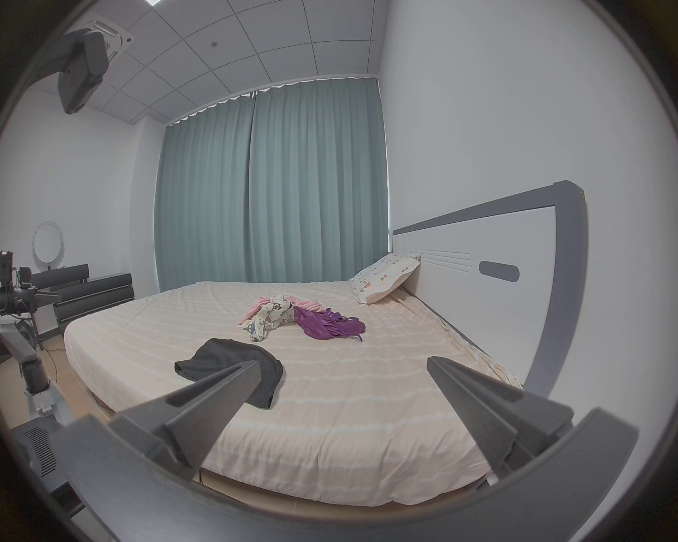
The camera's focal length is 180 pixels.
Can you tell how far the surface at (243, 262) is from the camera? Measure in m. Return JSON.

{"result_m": 1.99}

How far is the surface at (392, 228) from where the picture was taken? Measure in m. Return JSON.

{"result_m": 1.73}

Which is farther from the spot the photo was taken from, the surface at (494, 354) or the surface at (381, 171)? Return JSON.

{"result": "surface at (381, 171)"}

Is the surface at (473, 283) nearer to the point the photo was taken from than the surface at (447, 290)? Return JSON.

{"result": true}

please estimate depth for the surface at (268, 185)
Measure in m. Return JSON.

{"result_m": 1.90}

